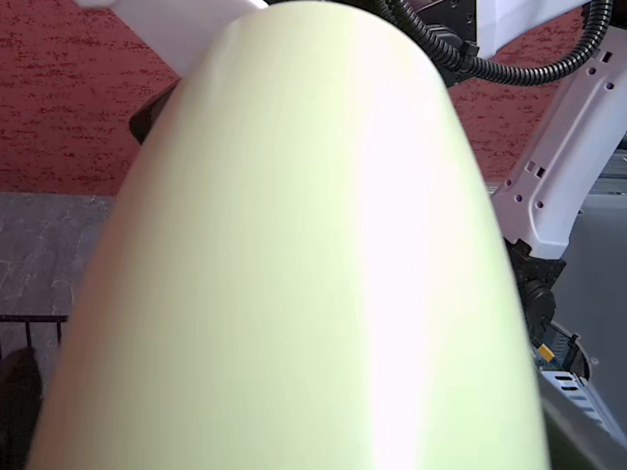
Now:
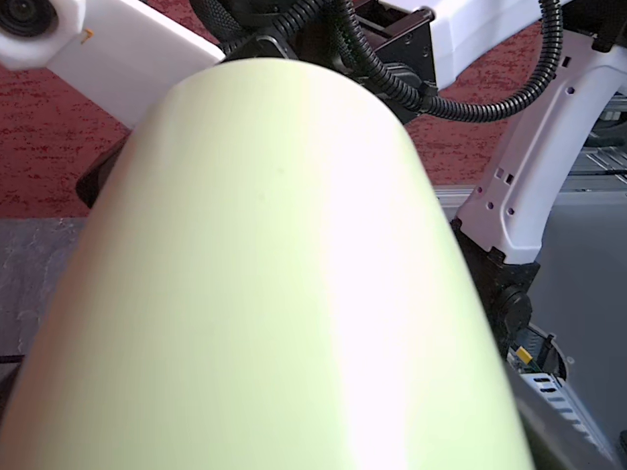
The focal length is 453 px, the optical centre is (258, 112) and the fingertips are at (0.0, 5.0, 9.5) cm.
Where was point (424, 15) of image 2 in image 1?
out of view
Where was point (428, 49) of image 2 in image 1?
[472, 17]
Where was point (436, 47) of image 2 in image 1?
[480, 15]
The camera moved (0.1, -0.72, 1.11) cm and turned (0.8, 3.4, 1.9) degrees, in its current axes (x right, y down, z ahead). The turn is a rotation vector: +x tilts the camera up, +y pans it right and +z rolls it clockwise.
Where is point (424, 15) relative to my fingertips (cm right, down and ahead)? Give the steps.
Match in image 1: out of view, so can't triangulate
Depth by eye: about 26.7 cm
Right of the camera: about 9.8 cm
Down from the camera: about -5.4 cm
From the fingertips = (right, down, depth) - fingertips = (9.8, -5.4, 26.7) - (0.0, 5.0, 9.5) = (9.8, -10.4, 17.2) cm
Would the fingertips close on that exact spot? no
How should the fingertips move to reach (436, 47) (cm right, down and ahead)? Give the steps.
Match in image 1: (480, 15)
Lens distortion: small, but non-square pixels can throw off triangulation
Depth by eye: about 27.0 cm
Right of the camera: about 10.7 cm
Down from the camera: about -3.6 cm
From the fingertips = (right, down, depth) - fingertips = (10.7, -3.6, 27.0) - (0.0, 5.0, 9.5) = (10.7, -8.6, 17.5) cm
Would the fingertips close on that exact spot? no
